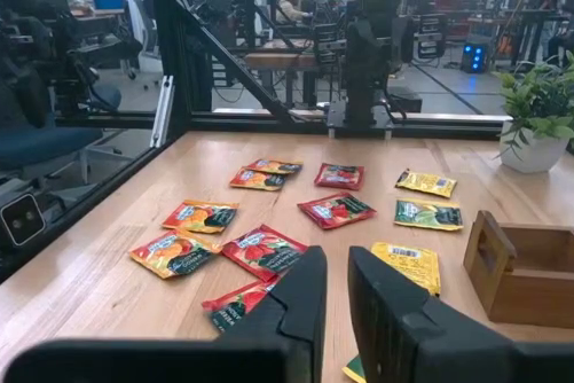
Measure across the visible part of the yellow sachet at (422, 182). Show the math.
Actual span ≈ 7.5 cm
Endpoints: (400, 177), (453, 189)
Span in the image = √((453 − 400)² + (189 − 177)²) = 54 px
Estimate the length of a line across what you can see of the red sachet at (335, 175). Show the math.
Actual span ≈ 6.3 cm
Endpoints: (319, 173), (362, 179)
Span in the image = √((362 − 319)² + (179 − 173)²) = 43 px
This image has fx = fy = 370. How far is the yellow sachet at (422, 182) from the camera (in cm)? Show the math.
Depth = focal length × actual span / span in the image = 370 × 7.5 / 54 = 51.4 cm
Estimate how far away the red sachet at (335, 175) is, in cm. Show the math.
Depth = focal length × actual span / span in the image = 370 × 6.3 / 43 = 54.2 cm
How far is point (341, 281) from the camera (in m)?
0.35
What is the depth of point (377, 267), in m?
0.09
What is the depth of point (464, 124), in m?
0.74
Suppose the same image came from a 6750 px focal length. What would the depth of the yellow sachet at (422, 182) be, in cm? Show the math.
Depth = focal length × actual span / span in the image = 6750 × 7.5 / 54 = 937.5 cm
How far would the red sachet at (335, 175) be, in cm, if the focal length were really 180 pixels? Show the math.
Depth = focal length × actual span / span in the image = 180 × 6.3 / 43 = 26.4 cm
